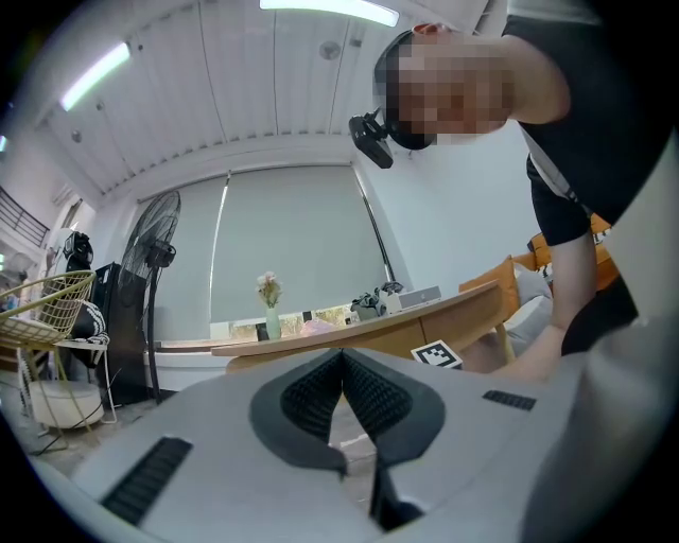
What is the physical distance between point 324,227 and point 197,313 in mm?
1450

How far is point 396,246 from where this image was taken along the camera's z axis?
145.2 cm

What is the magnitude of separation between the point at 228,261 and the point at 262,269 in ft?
1.16

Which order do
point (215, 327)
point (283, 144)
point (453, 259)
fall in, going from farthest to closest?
point (283, 144), point (453, 259), point (215, 327)

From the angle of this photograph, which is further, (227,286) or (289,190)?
(289,190)

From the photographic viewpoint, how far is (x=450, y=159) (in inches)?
61.03

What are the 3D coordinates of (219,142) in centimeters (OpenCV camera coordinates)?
(-158.2, -170.1, 146.8)

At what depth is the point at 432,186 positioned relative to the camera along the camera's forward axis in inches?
76.08

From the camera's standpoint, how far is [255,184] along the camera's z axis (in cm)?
168.2

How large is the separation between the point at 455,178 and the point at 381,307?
186.9 centimetres

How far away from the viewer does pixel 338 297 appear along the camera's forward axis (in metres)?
1.39

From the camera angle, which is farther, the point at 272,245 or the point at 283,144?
the point at 283,144

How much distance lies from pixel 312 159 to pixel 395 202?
1.25 metres

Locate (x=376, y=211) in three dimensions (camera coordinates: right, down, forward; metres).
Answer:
(0.415, -0.666, 1.701)

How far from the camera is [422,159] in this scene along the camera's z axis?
197.9cm

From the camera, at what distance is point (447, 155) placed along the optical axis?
1.57 metres

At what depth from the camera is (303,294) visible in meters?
1.35
